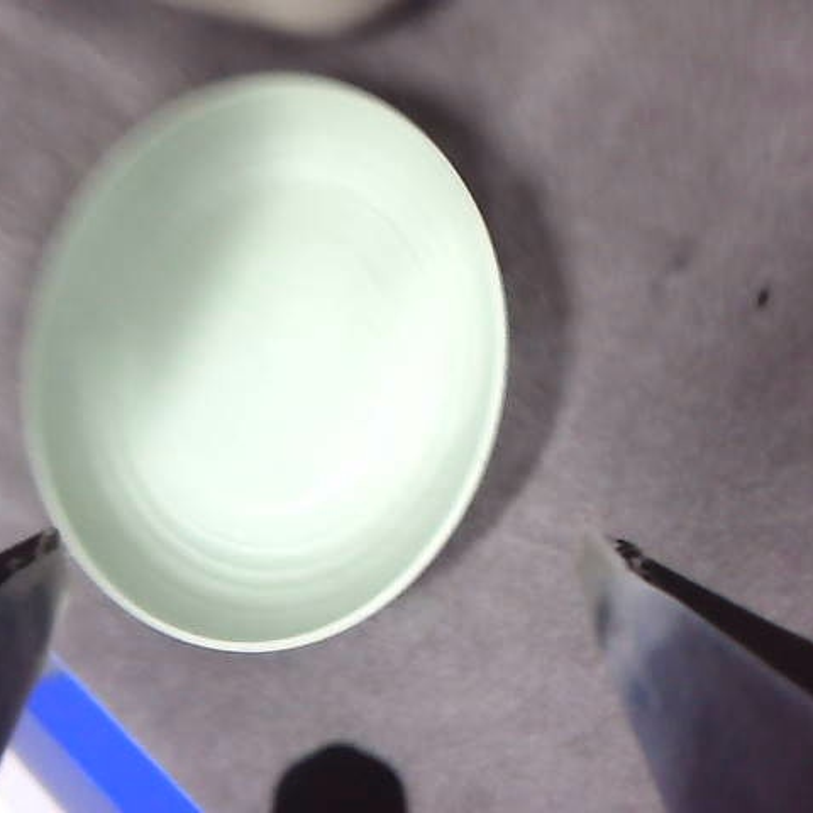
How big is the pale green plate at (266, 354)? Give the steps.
Physical size ≈ 19.8 cm
Opposite edges: (265, 75), (265, 649)
Size in pixels = 649 − 75 = 574 px
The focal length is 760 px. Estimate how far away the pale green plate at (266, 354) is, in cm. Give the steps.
Depth = focal length × physical size ÷ size in pixels = 760 × 19.8 ÷ 574 = 26.2 cm
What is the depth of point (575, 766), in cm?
22.9
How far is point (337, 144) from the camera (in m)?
0.27
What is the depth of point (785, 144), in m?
0.21
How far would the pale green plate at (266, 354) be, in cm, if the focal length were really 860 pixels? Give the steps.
Depth = focal length × physical size ÷ size in pixels = 860 × 19.8 ÷ 574 = 29.7 cm
